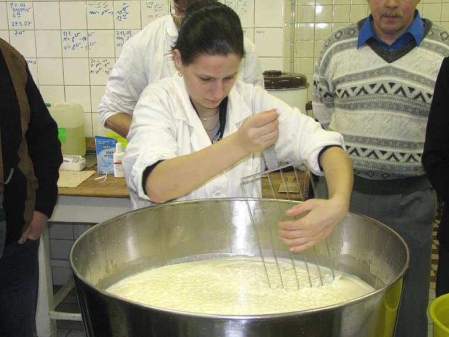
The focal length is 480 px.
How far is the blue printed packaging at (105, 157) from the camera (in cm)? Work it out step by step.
Opposite edges: (105, 136), (106, 173)
True span ≈ 19.5 cm
Apparent span = √((106 - 105)² + (173 - 136)²) = 37 px
Depth = focal length × true span / apparent span = 480 × 19.5 / 37 = 253.0 cm
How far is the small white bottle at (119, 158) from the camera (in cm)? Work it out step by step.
Opposite edges: (118, 142), (118, 178)
True span ≈ 18.0 cm
Apparent span = 178 - 142 = 36 px
Depth = focal length × true span / apparent span = 480 × 18.0 / 36 = 240.0 cm
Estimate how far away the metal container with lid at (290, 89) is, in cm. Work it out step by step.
Opposite edges: (263, 73), (311, 103)
True span ≈ 28.6 cm
Apparent span = √((311 - 263)² + (103 - 73)²) = 57 px
Depth = focal length × true span / apparent span = 480 × 28.6 / 57 = 240.8 cm
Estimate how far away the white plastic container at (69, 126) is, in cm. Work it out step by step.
Opposite edges: (65, 103), (68, 155)
True span ≈ 30.1 cm
Apparent span = √((68 - 65)² + (155 - 103)²) = 52 px
Depth = focal length × true span / apparent span = 480 × 30.1 / 52 = 277.8 cm
